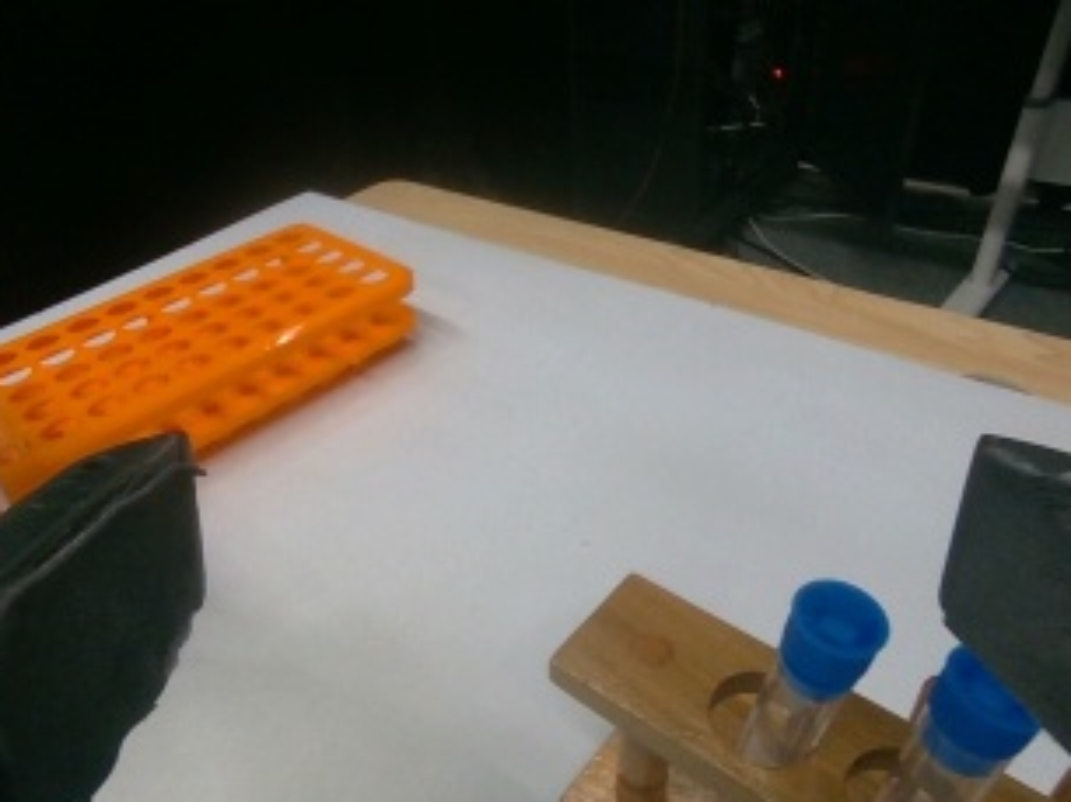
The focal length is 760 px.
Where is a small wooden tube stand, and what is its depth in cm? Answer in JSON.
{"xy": [656, 663], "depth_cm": 17.5}
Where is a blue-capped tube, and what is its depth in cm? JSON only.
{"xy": [974, 726], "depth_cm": 12.3}
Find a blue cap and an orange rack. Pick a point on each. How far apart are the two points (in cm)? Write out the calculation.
Blue cap: pixel (834, 632), depth ≈ 13.5 cm
Orange rack: pixel (187, 358), depth ≈ 38.1 cm
Offset across the image ≈ 22.4 cm
Depth offset = 38.1 - 13.5 = 24.6 cm
Total distance = √(offset across the image² + depth offset²) = √(22.4² + 24.6²) = 33.3 cm
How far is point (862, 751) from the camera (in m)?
0.15
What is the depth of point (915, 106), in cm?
146.9
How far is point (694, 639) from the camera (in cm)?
17.9
